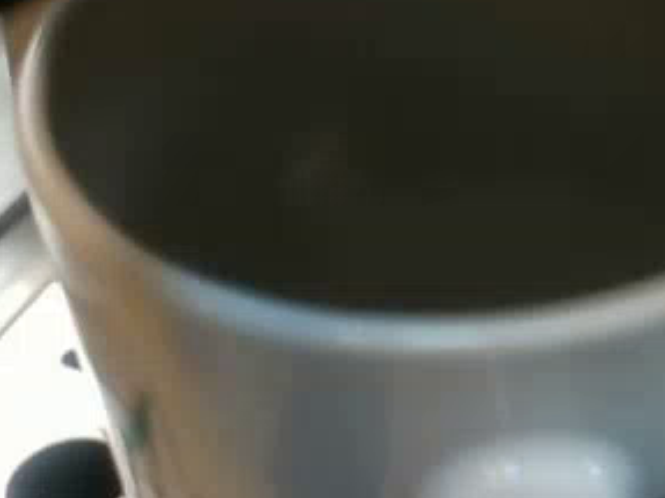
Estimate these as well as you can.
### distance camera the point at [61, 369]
Close to 25.4 cm.

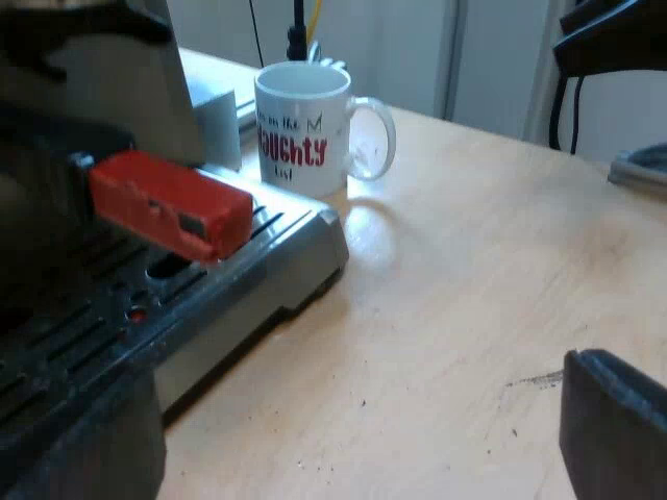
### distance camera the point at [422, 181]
Close to 58.3 cm.

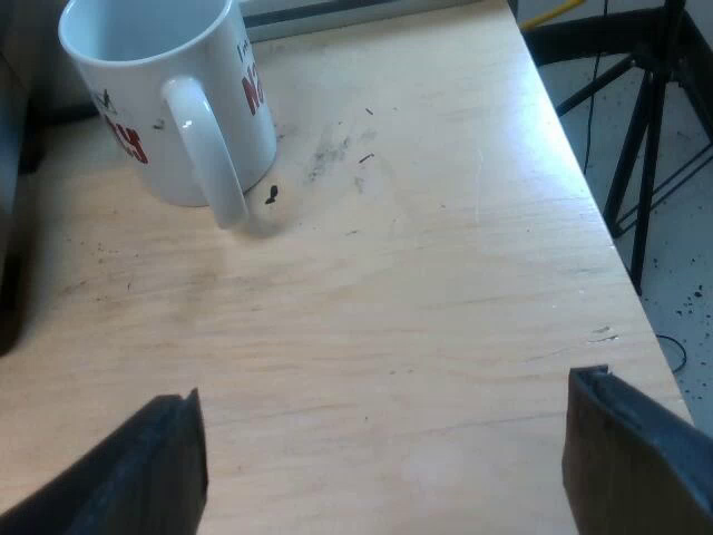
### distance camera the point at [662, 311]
Close to 119.9 cm.

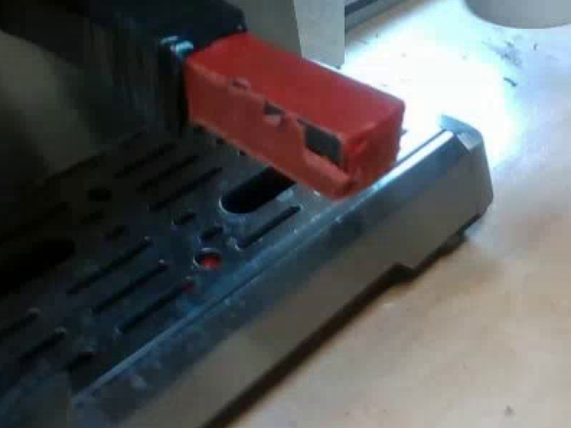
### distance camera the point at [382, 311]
Close to 39.8 cm.

